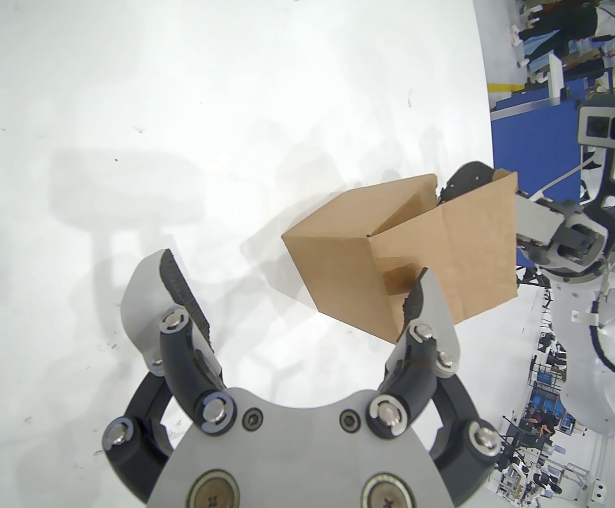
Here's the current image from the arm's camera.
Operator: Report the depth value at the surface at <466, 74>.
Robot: The surface at <466, 74> appears at a camera distance of 34 cm.
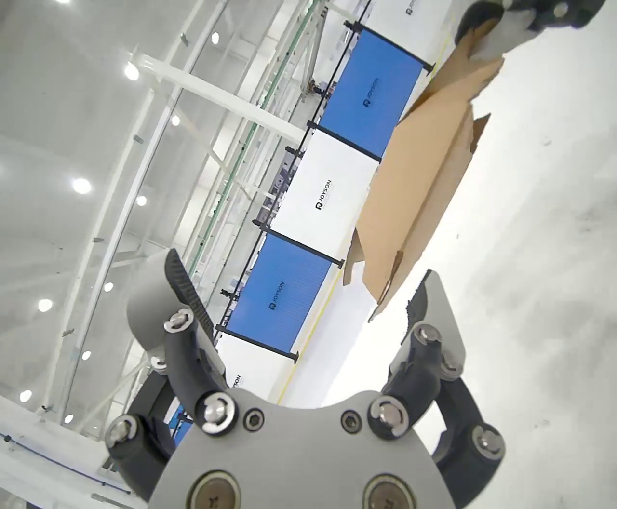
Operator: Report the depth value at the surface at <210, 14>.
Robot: The surface at <210, 14> appears at a camera distance of 327 cm.
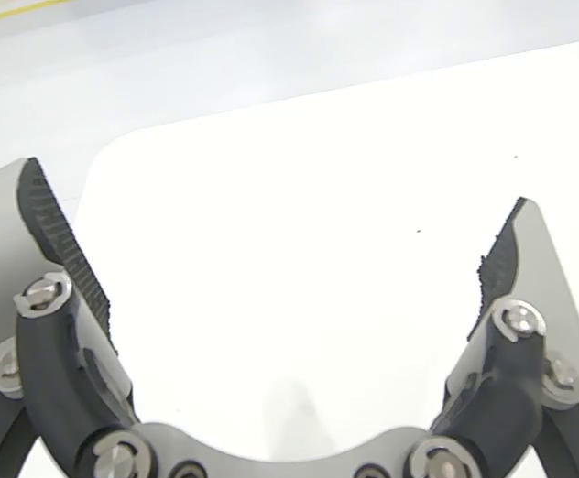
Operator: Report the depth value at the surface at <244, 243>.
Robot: The surface at <244, 243> appears at a camera distance of 35 cm.
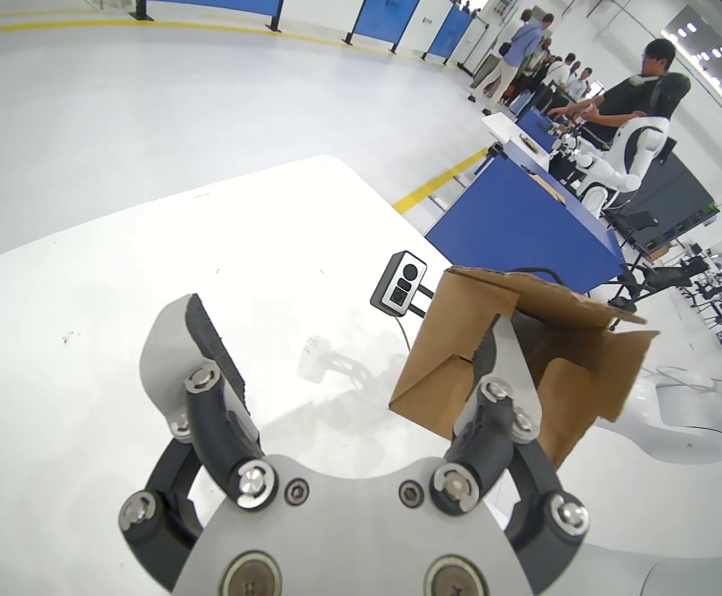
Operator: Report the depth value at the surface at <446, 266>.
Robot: The surface at <446, 266> appears at a camera distance of 62 cm.
